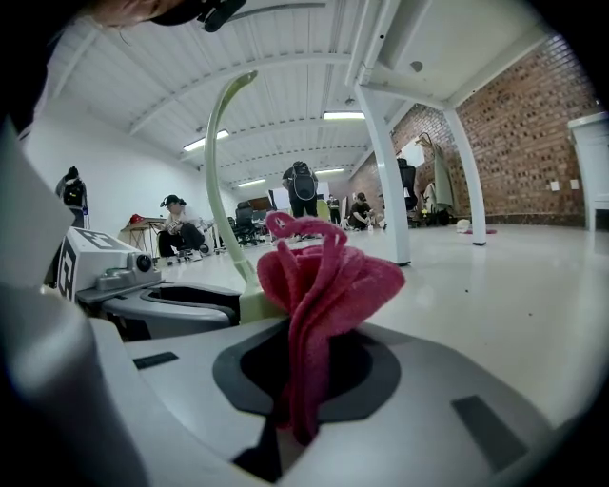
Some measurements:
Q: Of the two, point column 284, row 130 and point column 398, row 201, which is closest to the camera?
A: Point column 398, row 201
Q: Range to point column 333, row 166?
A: 5.56 m
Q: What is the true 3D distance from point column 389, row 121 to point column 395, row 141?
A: 0.59 m
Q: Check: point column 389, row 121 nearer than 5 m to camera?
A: Yes
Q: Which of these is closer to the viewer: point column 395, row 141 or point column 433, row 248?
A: Point column 433, row 248
